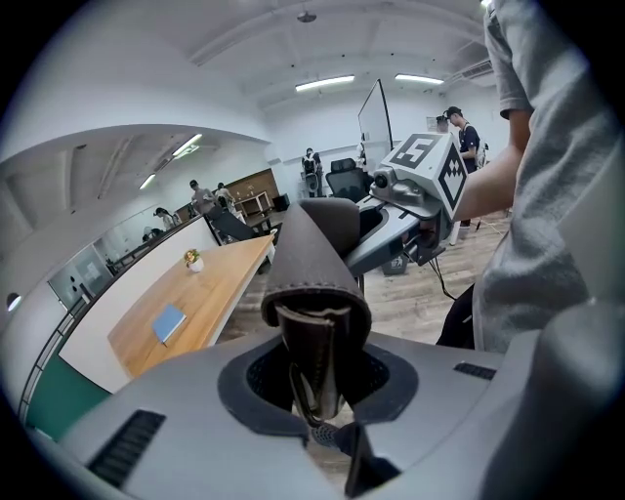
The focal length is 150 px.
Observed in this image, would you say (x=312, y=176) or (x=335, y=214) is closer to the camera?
(x=335, y=214)

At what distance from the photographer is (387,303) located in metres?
1.171

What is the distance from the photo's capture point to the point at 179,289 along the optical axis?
0.669 metres

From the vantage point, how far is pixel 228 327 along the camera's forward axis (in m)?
1.326

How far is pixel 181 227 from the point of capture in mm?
1187

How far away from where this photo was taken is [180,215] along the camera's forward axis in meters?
4.910

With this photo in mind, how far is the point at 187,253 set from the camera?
75.4 cm

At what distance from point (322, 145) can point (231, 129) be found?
263.6 centimetres

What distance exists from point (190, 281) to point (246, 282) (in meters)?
0.406

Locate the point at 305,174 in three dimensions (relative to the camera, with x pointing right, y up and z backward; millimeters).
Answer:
(-209, 2114, -3815)

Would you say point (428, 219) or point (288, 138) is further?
point (288, 138)

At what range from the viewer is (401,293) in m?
1.201

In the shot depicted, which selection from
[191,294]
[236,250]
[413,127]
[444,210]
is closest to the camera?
[444,210]

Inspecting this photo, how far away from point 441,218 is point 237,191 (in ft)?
19.213

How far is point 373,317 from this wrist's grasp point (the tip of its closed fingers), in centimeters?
120.6

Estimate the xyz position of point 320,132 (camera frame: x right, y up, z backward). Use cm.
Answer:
(23.4, 342.1, -359.2)

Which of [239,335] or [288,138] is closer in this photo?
[239,335]

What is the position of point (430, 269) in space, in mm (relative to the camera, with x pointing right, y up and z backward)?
(1250, -198, -1323)

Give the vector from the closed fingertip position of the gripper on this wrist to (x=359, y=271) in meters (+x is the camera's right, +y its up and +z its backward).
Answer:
(0.038, 0.032, -0.030)

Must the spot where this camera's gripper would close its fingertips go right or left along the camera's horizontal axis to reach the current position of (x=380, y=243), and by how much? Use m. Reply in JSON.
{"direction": "right", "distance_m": 0.056}

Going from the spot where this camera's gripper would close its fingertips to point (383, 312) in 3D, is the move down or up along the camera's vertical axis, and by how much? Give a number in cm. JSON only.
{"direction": "down", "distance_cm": 46.9}

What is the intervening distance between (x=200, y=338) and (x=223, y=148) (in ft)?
19.288

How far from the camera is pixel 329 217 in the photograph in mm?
133

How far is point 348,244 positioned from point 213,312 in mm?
579

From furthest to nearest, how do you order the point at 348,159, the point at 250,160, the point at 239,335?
the point at 250,160 → the point at 348,159 → the point at 239,335

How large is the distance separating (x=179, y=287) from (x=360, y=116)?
104.27 inches

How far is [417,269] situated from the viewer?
4.524 feet
